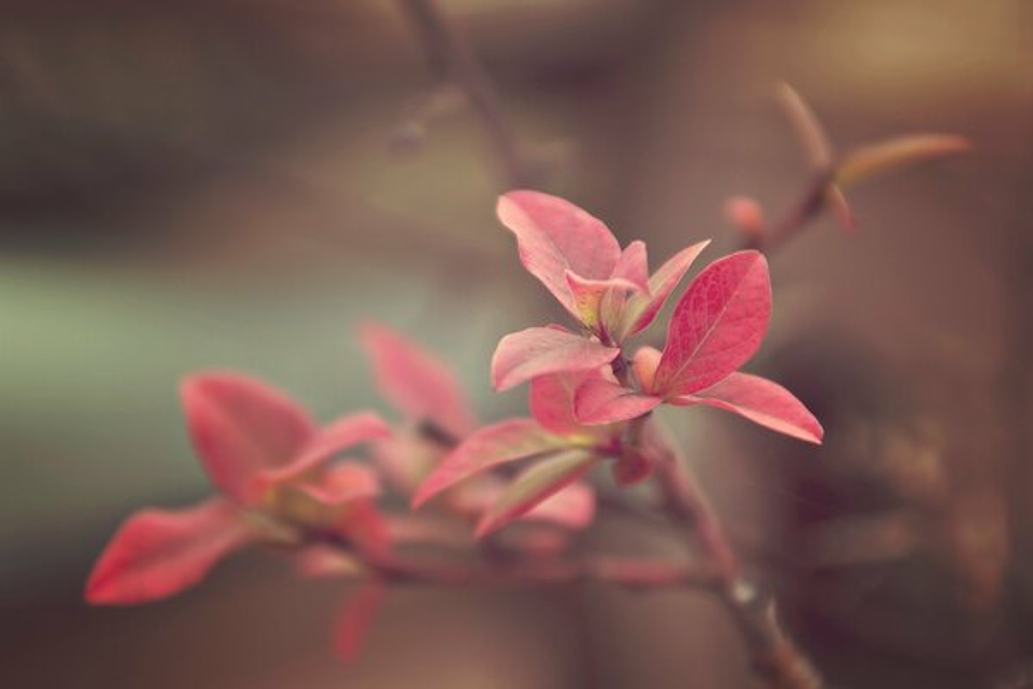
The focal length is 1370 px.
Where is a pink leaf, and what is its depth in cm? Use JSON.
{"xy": [164, 552], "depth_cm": 18.2}
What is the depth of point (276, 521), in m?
0.180
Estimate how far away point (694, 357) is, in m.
0.144
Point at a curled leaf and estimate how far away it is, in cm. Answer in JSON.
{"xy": [488, 453], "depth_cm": 15.6}
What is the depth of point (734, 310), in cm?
14.4
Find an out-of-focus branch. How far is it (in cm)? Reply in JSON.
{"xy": [543, 571], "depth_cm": 20.4}
